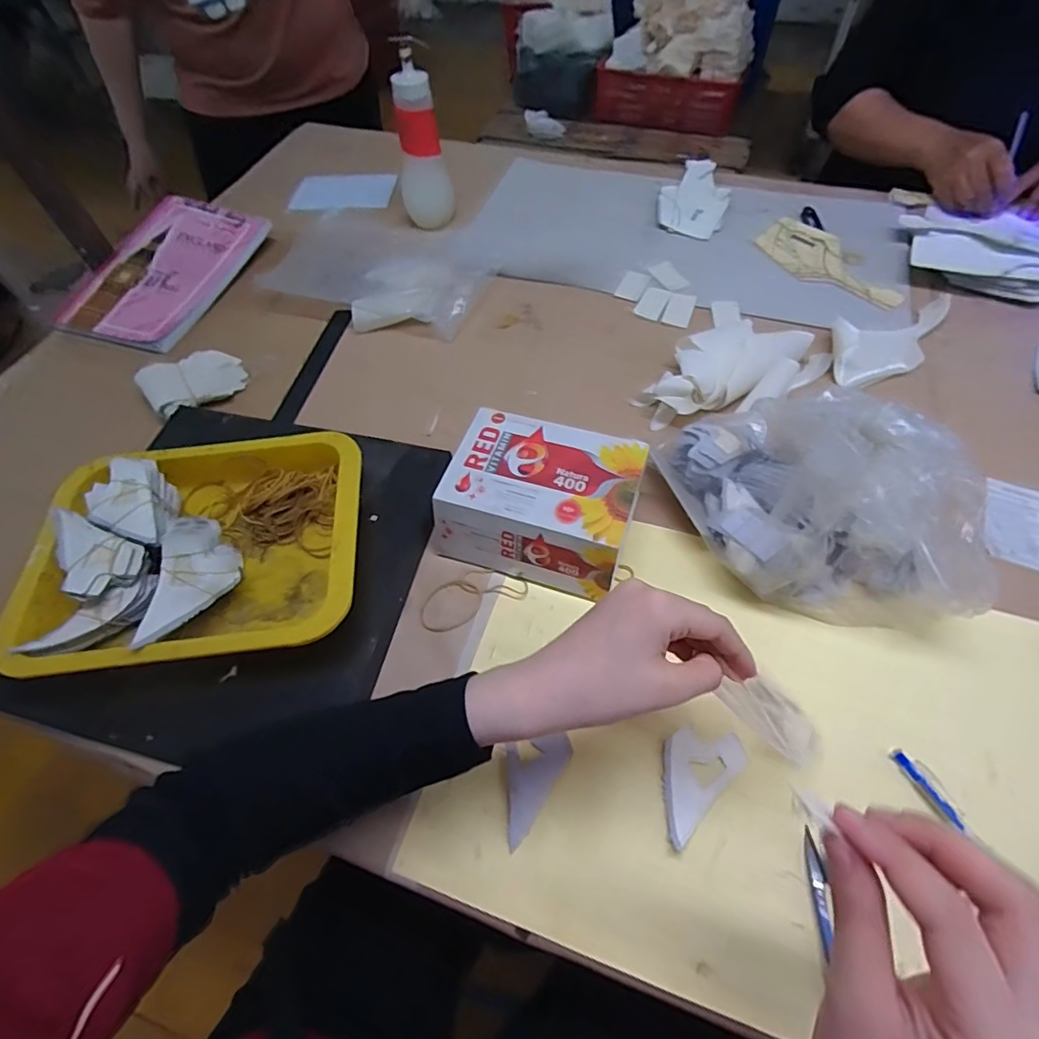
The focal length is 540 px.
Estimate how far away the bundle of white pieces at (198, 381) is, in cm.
58.8
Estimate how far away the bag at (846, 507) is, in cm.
42.6
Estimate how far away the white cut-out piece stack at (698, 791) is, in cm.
37.4
